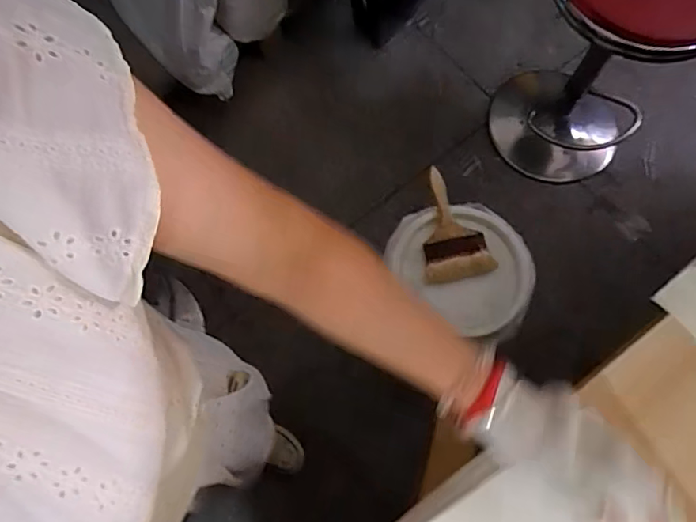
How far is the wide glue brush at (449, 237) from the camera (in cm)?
97.4
